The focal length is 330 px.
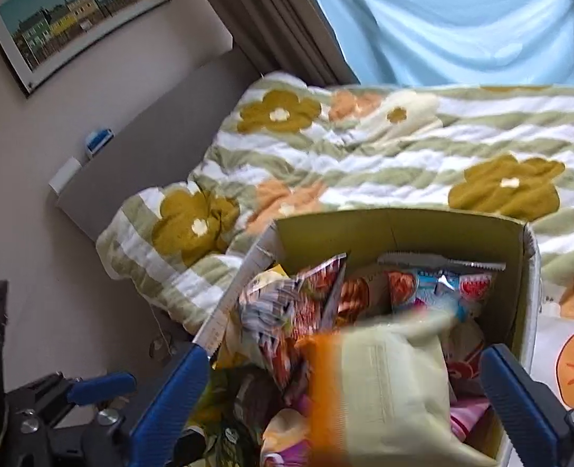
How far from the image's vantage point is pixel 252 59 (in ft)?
4.577

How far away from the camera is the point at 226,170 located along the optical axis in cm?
105.7

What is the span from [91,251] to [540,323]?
124.9 cm

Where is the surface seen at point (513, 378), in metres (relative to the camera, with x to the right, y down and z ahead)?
(0.065, 0.042, 0.071)

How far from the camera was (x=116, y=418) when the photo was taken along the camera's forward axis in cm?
6.8

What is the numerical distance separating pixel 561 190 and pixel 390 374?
2.126 feet

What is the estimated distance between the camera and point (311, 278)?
9.41 inches

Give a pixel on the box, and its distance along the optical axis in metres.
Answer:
[393, 229], 0.271 metres

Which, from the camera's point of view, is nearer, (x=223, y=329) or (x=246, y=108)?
(x=223, y=329)

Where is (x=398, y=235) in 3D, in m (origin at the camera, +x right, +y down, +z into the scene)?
(0.096, 0.001, 0.271)

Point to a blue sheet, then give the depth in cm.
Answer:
(472, 12), 87.9 cm

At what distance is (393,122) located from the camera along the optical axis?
0.914 m

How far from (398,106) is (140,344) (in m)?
1.292

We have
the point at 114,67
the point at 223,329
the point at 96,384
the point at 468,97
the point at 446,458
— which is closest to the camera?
the point at 446,458

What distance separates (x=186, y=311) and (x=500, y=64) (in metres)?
1.423

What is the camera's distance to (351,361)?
0.500 feet

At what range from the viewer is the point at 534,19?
0.739 metres

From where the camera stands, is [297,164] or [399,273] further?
[297,164]

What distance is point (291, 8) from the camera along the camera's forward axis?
3.767ft
